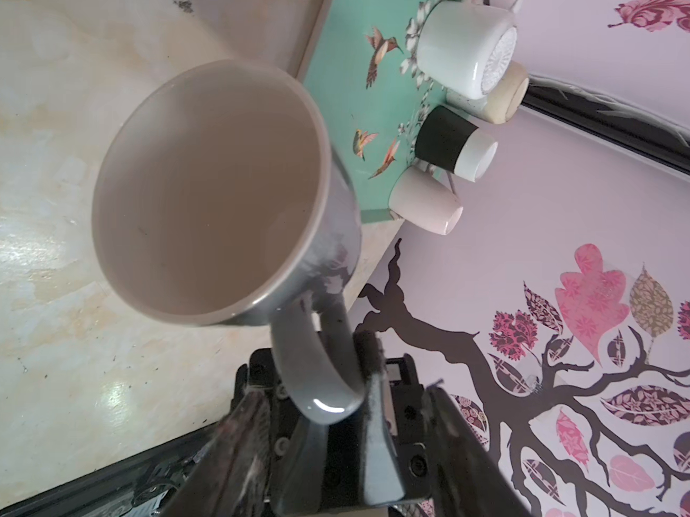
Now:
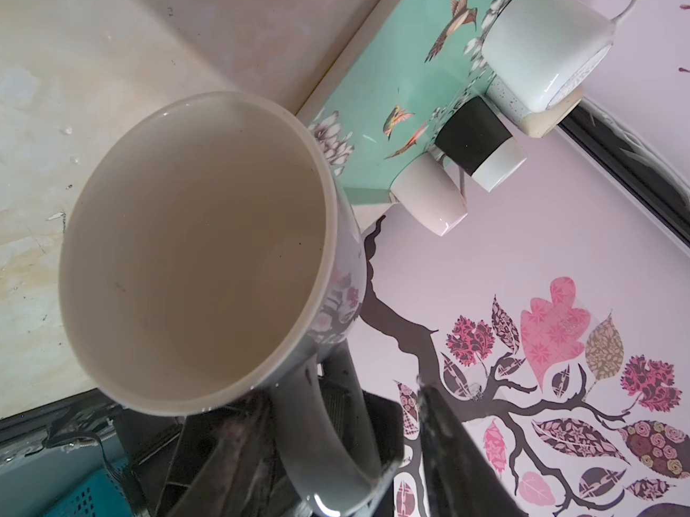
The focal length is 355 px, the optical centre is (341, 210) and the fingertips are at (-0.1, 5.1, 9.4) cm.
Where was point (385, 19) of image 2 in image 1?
[308, 67]
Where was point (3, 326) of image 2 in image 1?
[85, 366]
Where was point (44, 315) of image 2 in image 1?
[114, 356]
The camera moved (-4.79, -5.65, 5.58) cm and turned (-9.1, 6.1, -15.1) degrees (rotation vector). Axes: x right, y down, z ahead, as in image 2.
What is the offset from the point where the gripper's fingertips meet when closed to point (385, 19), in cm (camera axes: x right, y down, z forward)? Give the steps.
In image 1: (308, 67)
Lens distortion: small
With the camera's turn undone = (308, 67) rotated by (9.1, -6.1, 15.1) degrees = (316, -14)
Disparity in x = 316 − 385 = -69 px
Pixels from centre = 316 − 341 = -25 px
Depth = (focal length × move right − pixels from centre × move ahead) / disparity = (355 × (-4.79) − (-25) × 5.58) / (-69) = (-1700.45 − (-139.5)) / (-69) = -1560.95 / (-69) = 22.6 cm
Right of the camera ≈ 2.8 cm
Down from the camera ≈ -11.4 cm
Offset = (right, down, depth) − fingertips = (2.8, -11.4, 22.6) − (-0.1, 5.1, 9.4) = (2.9, -16.5, 13.2) cm
Between the fingers? no
